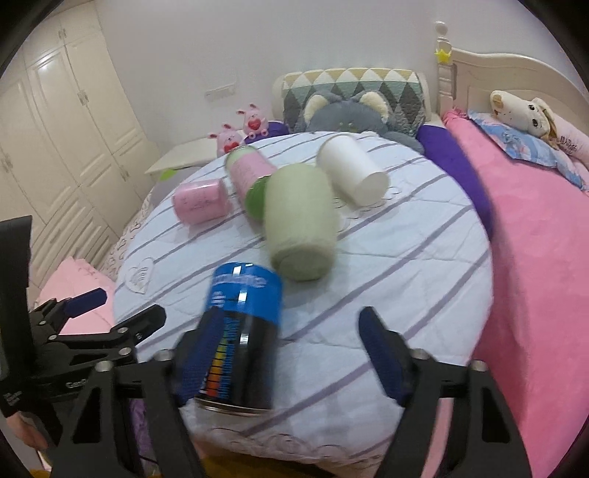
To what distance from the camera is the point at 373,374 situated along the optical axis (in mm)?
150

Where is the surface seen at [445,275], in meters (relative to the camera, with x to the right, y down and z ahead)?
(0.152, 0.024, 0.186)

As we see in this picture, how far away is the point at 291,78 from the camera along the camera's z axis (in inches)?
35.07

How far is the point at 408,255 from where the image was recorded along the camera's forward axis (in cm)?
21.2

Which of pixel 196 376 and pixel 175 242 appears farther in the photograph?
pixel 175 242

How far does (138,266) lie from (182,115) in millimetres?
1592

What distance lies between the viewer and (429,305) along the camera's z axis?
0.17 metres

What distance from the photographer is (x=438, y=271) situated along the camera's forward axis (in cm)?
19.1

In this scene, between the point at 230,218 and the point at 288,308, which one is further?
the point at 230,218

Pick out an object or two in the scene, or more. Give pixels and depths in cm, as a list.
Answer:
- pink cup [201,202]: 28.9 cm
- pale green cup [300,224]: 19.0 cm
- white cup [352,175]: 24.8 cm
- round striped cushion [405,265]: 20.5 cm

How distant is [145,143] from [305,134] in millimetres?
1900

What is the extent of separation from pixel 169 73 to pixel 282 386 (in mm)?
1827

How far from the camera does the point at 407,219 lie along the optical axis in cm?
24.2

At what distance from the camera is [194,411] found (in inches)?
6.10

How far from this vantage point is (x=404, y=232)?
0.23 meters

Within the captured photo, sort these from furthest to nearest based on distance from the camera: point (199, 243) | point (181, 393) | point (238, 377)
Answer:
point (199, 243) → point (238, 377) → point (181, 393)

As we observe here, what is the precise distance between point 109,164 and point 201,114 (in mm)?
877

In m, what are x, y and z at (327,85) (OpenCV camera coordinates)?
(0.167, -0.754, 0.823)
